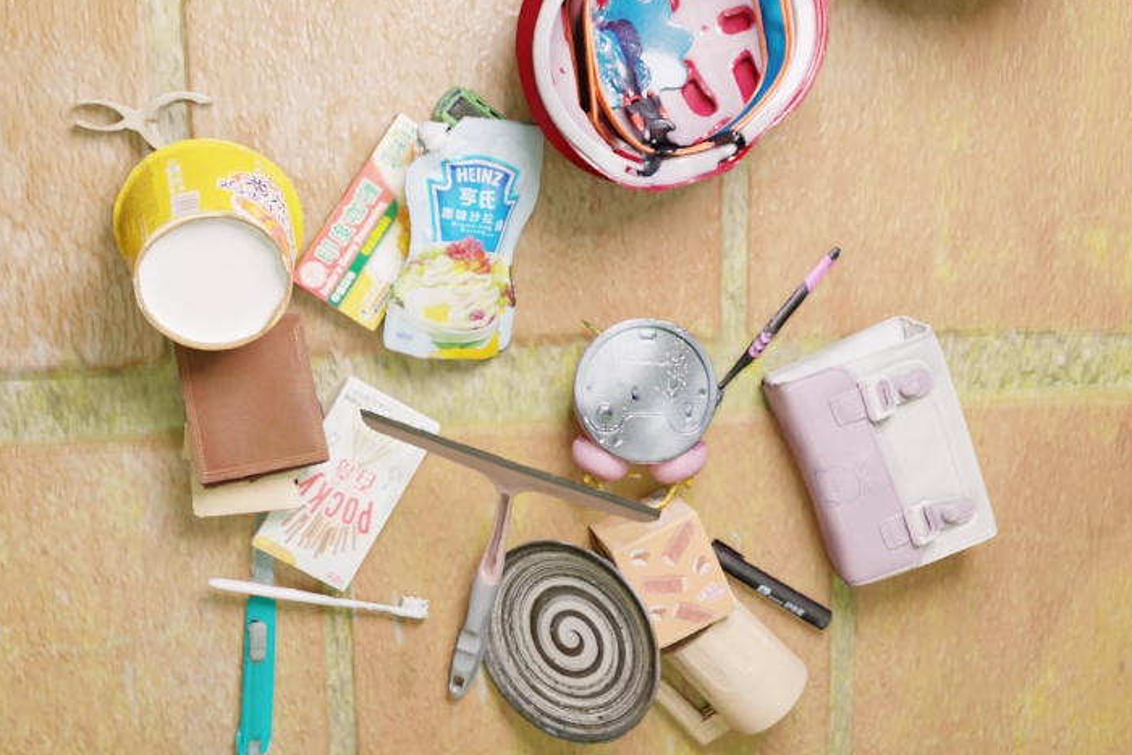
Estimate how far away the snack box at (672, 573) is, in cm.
123.4
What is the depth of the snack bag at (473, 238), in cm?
115.3
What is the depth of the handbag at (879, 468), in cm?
126.3
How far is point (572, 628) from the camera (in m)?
1.21
